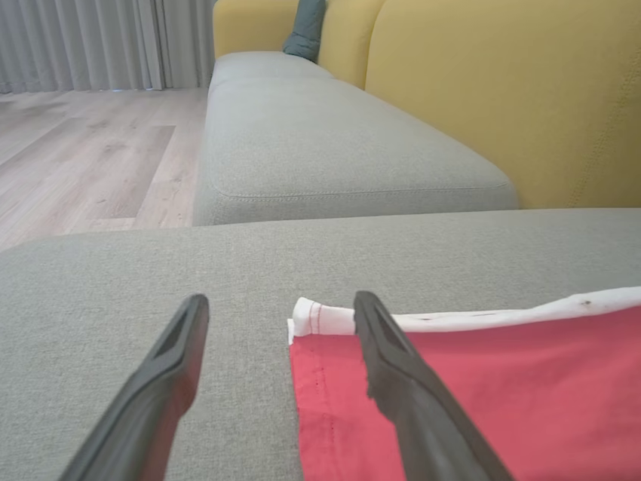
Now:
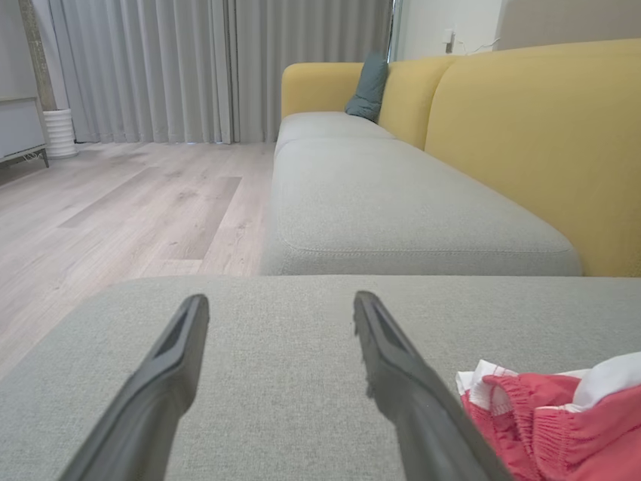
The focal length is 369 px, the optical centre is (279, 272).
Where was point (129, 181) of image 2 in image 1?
[47, 134]
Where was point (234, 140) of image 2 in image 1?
[165, 86]
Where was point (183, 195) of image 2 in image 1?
[110, 148]
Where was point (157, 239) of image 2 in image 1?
[83, 197]
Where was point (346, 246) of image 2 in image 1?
[282, 190]
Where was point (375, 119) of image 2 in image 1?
[315, 58]
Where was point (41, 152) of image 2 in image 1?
out of view
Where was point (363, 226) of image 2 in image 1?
[300, 168]
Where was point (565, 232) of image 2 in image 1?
[503, 167]
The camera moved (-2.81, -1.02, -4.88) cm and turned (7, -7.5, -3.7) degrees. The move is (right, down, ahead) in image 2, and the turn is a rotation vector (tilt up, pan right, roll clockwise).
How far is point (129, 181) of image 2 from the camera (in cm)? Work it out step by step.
Same point in image 1: (47, 134)
Lens distortion: small
With the camera's turn undone = (47, 134) rotated by (-7, 7.5, 3.7) degrees = (123, 179)
Shift in x = 123 - 129 = -6 px, too small to triangulate
Depth by eye ≈ 233.2 cm
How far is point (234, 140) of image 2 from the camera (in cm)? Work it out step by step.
Same point in image 1: (165, 86)
Lens distortion: small
With the camera's turn undone = (165, 86) rotated by (-7, 7.5, 3.7) degrees = (230, 139)
Shift in x = 230 - 234 = -4 px, too small to triangulate
Depth by eye ≈ 362.5 cm
